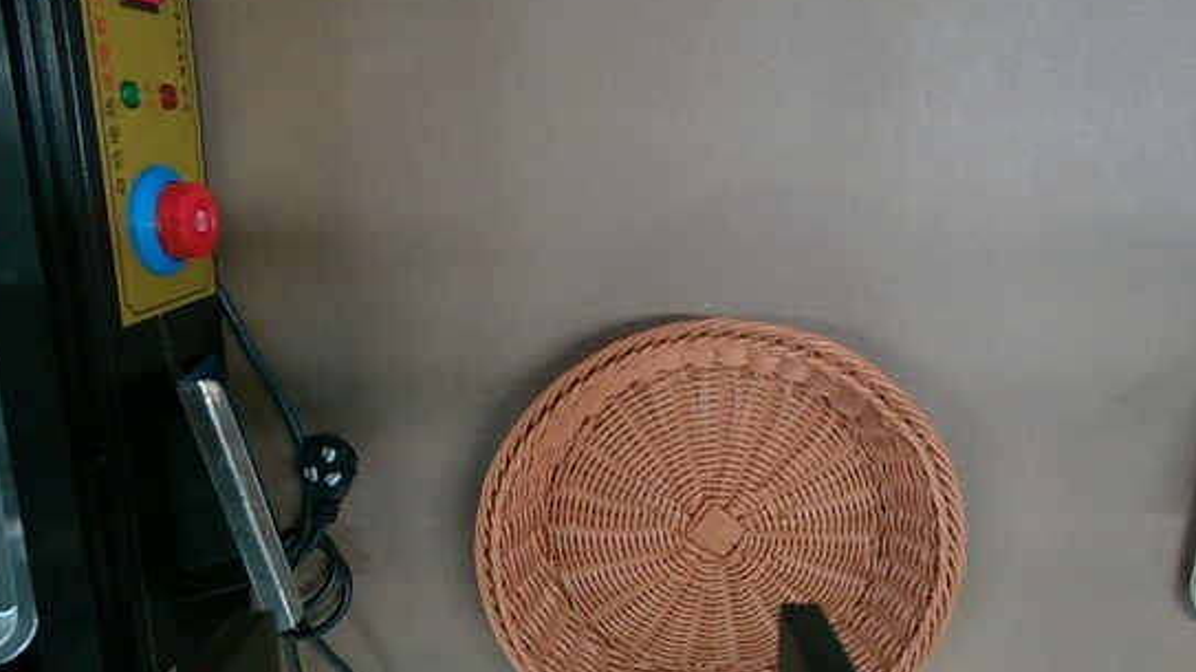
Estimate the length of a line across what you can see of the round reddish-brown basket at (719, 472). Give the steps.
Physical size ≈ 28.9 cm
Edges: (505, 651), (930, 423)
Apparent size = √((930 − 505)² + (651 − 423)²) = 482 px
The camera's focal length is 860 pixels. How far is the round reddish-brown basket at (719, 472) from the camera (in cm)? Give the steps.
Depth = focal length × physical size / apparent size = 860 × 28.9 / 482 = 51.6 cm
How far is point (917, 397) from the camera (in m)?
0.545
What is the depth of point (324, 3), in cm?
49.2
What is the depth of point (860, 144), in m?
0.509
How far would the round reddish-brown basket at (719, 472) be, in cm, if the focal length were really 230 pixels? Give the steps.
Depth = focal length × physical size / apparent size = 230 × 28.9 / 482 = 13.8 cm
